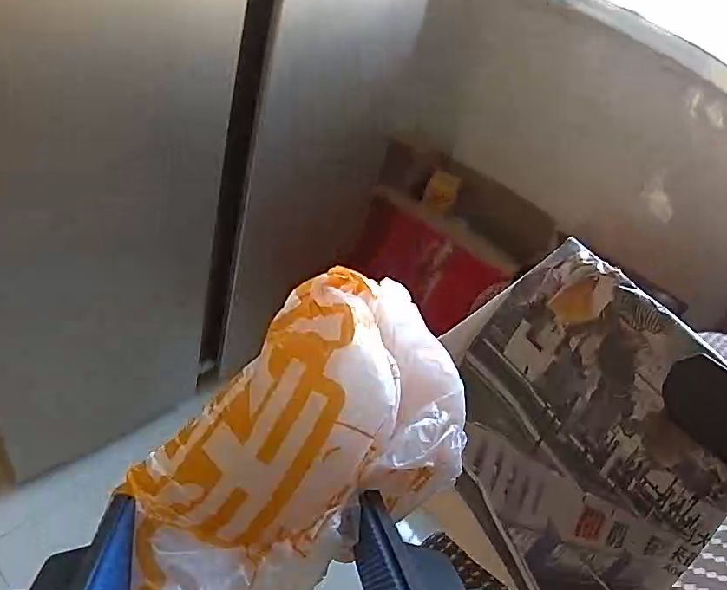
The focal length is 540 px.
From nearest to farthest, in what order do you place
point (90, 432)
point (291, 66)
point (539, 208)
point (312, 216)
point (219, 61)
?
point (219, 61)
point (291, 66)
point (90, 432)
point (312, 216)
point (539, 208)

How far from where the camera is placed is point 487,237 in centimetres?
149.6

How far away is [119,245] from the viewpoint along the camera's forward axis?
2.264ft

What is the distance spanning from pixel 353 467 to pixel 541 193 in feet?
4.621

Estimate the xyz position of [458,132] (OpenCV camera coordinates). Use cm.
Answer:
(28.2, -46.1, 146.7)

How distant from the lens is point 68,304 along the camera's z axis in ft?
2.189

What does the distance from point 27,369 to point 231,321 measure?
43.5 centimetres

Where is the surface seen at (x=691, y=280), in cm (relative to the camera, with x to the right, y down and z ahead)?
(85.5, -6.9, 119.5)

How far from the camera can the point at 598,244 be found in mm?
1337

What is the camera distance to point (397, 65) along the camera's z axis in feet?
3.316

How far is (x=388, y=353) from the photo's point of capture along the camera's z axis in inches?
4.95

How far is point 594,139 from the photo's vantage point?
4.090ft

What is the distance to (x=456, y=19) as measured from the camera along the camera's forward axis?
52.10 inches

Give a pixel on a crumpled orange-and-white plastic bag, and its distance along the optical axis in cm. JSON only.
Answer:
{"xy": [288, 435], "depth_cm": 10.8}

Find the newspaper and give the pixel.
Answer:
(592, 444)

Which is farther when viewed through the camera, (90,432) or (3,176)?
(90,432)

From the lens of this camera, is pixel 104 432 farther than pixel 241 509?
Yes

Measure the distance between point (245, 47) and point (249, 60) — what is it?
24mm

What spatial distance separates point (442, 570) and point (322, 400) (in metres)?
0.043
